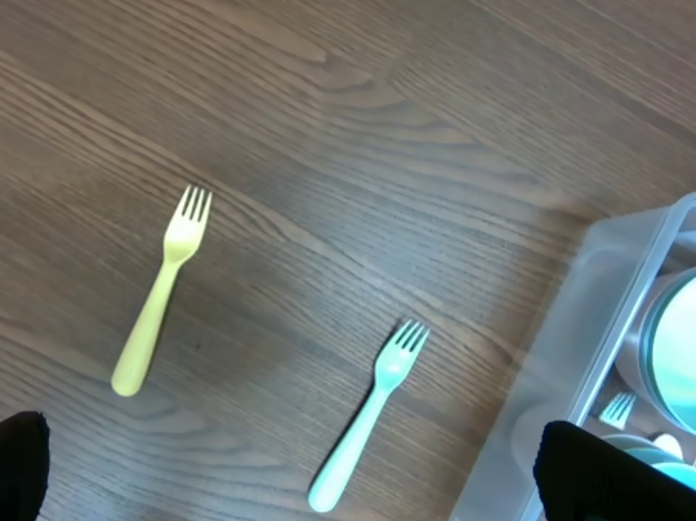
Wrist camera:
How far off is the yellow fork located at (x=188, y=226) from the hand's fingertips? Reply in plain English.
The straight-line distance between the gripper tips and the yellow fork located at (x=188, y=226) is 28.5 cm.
